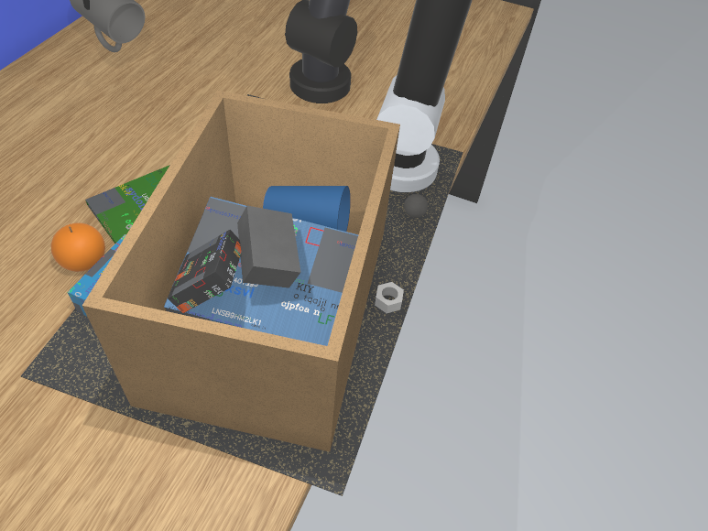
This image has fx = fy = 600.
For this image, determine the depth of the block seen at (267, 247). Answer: The block seen at (267, 247) sits about 0.690 m away.
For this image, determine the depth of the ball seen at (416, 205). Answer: The ball seen at (416, 205) sits about 0.980 m away.
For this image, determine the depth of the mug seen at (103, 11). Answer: The mug seen at (103, 11) sits about 0.949 m away.
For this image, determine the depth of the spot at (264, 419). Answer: The spot at (264, 419) sits about 0.711 m away.
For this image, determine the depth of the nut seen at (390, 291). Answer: The nut seen at (390, 291) sits about 0.896 m away.
